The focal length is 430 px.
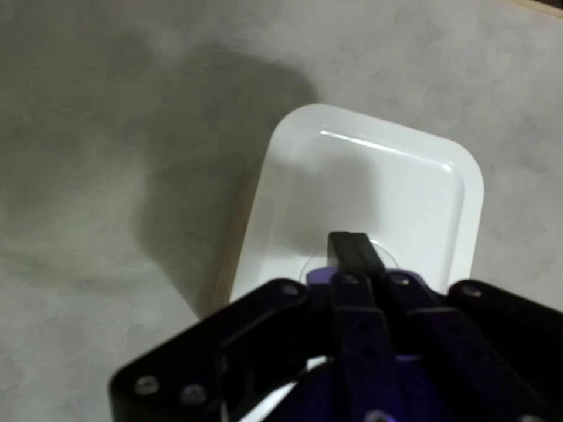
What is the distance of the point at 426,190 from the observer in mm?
197

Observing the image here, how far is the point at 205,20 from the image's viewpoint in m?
0.34

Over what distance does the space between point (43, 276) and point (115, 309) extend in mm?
57

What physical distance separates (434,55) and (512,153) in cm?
11.4

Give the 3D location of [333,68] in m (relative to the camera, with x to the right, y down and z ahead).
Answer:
(0.044, -0.119, 0.362)

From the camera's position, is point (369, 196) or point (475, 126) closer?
point (369, 196)

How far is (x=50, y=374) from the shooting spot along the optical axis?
314mm

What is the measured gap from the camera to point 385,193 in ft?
0.63

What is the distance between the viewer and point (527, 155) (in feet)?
1.30

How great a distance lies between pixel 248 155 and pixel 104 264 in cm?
13.9

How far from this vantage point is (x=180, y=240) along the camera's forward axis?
33.4 centimetres

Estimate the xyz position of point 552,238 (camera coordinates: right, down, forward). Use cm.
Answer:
(25.0, 2.5, 40.0)

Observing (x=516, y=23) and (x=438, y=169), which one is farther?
(x=516, y=23)

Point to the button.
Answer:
(386, 258)

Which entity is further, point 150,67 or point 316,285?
point 150,67

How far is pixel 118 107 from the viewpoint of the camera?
32.8 centimetres

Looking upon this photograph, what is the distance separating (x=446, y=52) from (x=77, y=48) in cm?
30.6

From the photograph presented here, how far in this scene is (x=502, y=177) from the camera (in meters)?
0.39
